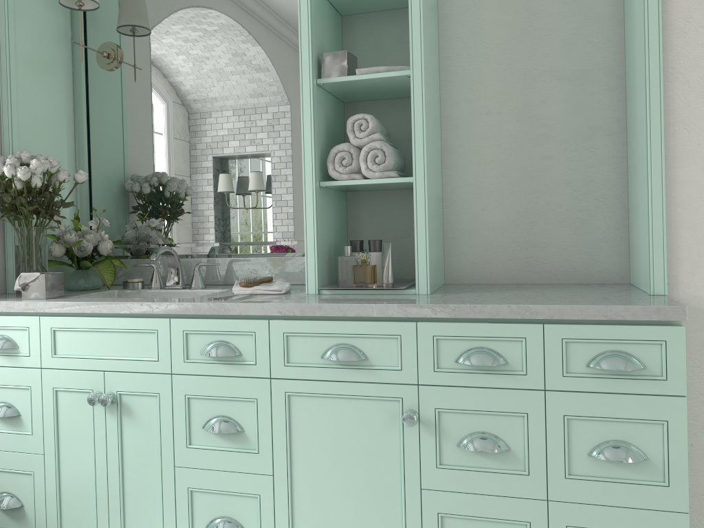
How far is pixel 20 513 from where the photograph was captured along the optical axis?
2512 millimetres

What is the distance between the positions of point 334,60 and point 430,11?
1.46 feet

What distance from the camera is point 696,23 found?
6.77 ft

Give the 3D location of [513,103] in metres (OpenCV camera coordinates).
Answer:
(0.70, -0.58, 2.64)

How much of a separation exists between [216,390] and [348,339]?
55 centimetres

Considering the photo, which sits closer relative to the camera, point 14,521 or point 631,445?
point 631,445

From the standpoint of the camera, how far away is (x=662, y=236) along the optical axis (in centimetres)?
209

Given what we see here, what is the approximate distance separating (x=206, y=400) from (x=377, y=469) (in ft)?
2.23

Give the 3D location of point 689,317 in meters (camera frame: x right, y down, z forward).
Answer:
(1.15, 0.27, 2.08)

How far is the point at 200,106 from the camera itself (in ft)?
10.00

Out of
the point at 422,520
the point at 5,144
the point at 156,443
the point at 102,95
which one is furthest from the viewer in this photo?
the point at 102,95

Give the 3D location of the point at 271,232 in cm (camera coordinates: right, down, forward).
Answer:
(-39, -3, 295)

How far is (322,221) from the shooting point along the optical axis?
2.50 m

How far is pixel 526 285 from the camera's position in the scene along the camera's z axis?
2.57 metres

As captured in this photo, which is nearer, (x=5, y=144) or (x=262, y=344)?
(x=262, y=344)

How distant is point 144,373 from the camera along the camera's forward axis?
2334mm

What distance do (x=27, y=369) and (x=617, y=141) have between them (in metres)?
2.60

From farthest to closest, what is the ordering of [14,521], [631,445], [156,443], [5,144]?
[5,144]
[14,521]
[156,443]
[631,445]

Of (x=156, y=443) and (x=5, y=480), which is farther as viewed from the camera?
(x=5, y=480)

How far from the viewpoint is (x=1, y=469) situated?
2531 mm

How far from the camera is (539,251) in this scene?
2.62 metres

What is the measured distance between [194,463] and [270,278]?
2.68 ft

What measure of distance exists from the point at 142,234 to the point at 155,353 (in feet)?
3.28
